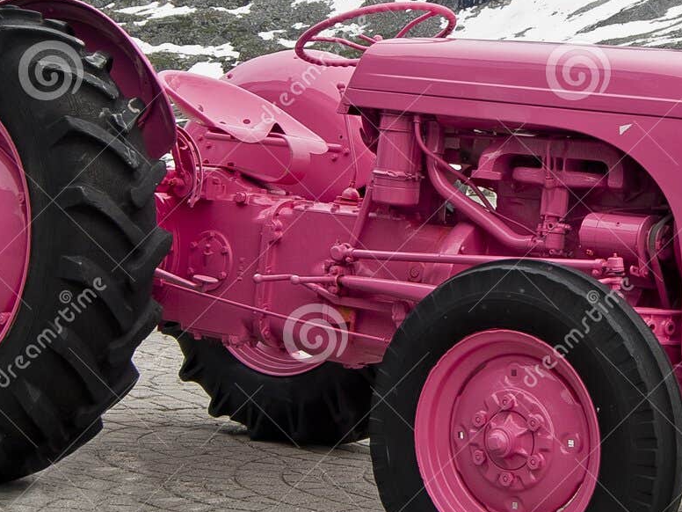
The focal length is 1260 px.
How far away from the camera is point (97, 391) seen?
428cm

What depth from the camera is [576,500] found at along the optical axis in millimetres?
3430

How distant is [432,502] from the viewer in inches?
142

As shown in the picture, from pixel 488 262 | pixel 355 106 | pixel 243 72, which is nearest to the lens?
pixel 488 262

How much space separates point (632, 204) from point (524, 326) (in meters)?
0.72

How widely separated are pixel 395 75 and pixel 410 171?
0.33 metres

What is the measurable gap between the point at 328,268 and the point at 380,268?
10.0 inches

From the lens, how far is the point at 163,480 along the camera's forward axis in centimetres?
494

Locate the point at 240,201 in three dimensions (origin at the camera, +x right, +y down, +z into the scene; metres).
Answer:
(-0.40, -0.22, 5.06)

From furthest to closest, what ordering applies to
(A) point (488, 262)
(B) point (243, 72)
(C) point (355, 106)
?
(B) point (243, 72)
(C) point (355, 106)
(A) point (488, 262)

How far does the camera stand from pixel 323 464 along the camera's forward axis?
17.6 ft

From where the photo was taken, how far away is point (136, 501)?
4.59 m

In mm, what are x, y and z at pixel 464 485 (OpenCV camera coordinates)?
(360, 667, 3685)

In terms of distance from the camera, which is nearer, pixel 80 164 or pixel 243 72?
pixel 80 164

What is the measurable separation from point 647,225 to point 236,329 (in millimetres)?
1865

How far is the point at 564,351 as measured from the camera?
3.40 meters

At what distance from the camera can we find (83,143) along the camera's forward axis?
4341mm

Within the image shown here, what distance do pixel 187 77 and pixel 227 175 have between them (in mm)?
608

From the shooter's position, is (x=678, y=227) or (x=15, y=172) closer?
(x=678, y=227)

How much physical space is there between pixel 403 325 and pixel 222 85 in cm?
237

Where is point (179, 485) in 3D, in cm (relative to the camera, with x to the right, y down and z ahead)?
(-61, 86, 488)

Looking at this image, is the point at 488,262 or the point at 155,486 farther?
the point at 155,486

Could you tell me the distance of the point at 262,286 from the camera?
493cm
